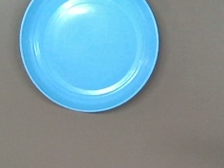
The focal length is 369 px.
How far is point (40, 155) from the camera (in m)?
0.587
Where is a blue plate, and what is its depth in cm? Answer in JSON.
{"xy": [88, 41], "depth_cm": 53.9}
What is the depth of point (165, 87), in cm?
55.4
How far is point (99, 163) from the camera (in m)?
0.585
